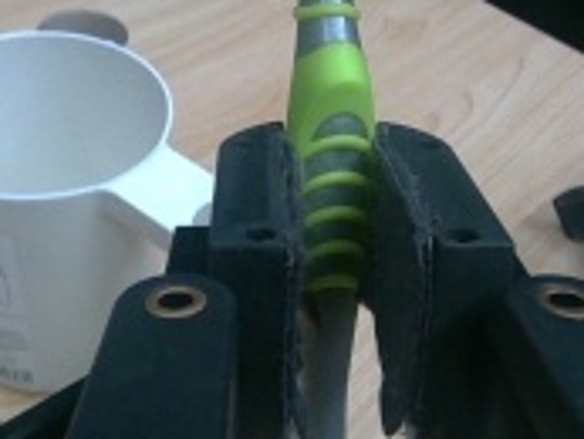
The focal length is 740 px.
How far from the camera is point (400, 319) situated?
87 millimetres

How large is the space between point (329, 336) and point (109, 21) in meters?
0.352

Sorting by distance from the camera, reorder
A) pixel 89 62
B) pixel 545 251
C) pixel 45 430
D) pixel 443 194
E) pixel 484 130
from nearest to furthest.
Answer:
pixel 45 430
pixel 443 194
pixel 89 62
pixel 545 251
pixel 484 130

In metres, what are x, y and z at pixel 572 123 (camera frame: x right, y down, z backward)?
(0.158, -0.055, -0.418)

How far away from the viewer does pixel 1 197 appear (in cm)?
17.7

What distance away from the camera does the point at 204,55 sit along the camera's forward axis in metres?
0.405

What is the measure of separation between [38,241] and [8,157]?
0.068 metres

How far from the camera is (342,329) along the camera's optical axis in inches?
4.19

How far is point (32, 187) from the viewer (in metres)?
0.254

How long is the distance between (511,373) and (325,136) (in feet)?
0.146

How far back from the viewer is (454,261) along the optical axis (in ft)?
0.258

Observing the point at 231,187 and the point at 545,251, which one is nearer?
the point at 231,187

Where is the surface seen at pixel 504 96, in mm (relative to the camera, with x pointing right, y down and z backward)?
(123, -72, -426)

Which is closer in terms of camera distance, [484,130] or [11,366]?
[11,366]

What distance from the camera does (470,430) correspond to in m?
0.085

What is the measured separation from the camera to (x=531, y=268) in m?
0.331

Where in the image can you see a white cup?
[35,194]

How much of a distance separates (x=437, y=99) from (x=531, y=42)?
0.112 metres
